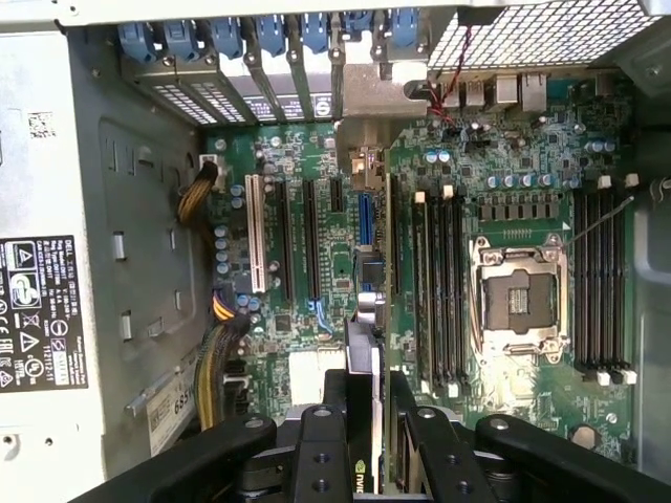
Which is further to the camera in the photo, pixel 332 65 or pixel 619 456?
pixel 619 456

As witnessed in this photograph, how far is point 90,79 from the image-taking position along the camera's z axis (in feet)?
0.570

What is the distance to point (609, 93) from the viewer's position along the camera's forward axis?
0.289 m

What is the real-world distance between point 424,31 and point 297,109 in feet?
0.342

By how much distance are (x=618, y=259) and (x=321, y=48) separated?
0.886 ft

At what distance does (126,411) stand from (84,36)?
0.546 feet

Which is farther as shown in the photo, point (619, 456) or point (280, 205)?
point (619, 456)

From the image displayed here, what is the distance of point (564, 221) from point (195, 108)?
275mm

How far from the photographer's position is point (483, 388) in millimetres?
323

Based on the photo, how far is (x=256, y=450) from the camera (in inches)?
3.95

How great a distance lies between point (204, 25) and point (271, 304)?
19.2cm

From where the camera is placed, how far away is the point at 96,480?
180 mm

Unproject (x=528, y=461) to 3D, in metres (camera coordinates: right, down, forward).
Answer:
(0.046, 0.049, 0.098)

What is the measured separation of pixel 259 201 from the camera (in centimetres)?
29.7

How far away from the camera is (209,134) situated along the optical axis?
12.01 inches

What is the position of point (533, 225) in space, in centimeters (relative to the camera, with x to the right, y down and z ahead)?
(14.9, -2.3, 31.3)

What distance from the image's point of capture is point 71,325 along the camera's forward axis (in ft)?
0.561

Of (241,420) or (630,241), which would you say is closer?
(241,420)

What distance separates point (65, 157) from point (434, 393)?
279 millimetres

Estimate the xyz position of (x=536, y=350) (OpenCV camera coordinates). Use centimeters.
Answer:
(15.4, 7.3, 31.8)

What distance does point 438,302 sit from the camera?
316mm

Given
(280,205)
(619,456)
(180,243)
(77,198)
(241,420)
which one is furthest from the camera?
(619,456)

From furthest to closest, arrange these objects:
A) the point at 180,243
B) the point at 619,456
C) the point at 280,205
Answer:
the point at 619,456, the point at 280,205, the point at 180,243
